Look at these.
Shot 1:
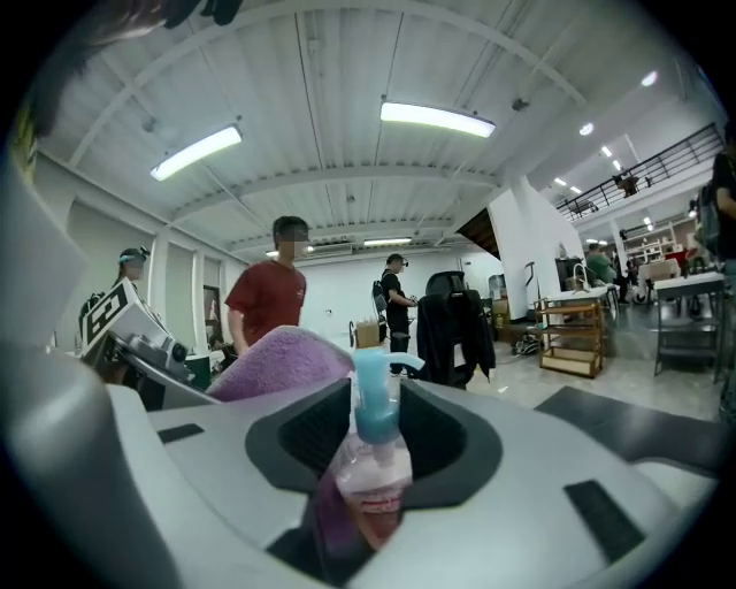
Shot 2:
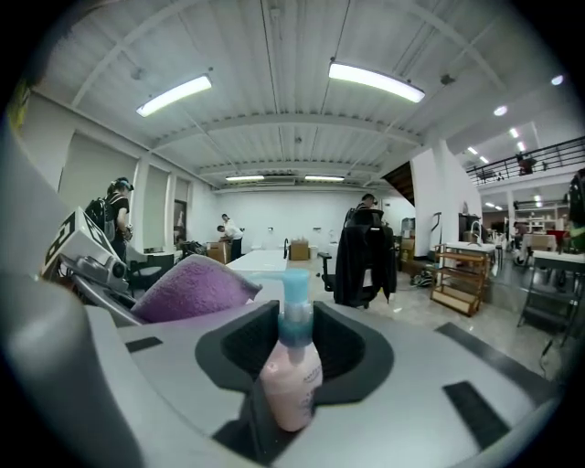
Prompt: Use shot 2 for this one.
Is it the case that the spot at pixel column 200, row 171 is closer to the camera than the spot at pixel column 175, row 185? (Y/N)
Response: N

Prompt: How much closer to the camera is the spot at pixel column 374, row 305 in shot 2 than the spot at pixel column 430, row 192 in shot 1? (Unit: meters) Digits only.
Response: 1.36

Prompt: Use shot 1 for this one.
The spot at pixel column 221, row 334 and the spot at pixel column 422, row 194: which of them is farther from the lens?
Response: spot at pixel column 221, row 334

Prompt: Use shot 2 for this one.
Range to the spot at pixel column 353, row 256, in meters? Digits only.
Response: 1.06

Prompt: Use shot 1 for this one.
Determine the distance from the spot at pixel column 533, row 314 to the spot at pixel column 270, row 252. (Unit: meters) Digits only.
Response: 5.68

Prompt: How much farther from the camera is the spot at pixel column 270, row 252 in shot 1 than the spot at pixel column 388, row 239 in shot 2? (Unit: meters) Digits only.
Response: 2.82

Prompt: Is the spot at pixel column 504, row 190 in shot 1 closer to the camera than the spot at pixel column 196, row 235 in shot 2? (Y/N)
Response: Y

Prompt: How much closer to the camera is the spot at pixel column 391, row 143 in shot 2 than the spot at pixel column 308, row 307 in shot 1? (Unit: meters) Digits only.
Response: 2.03

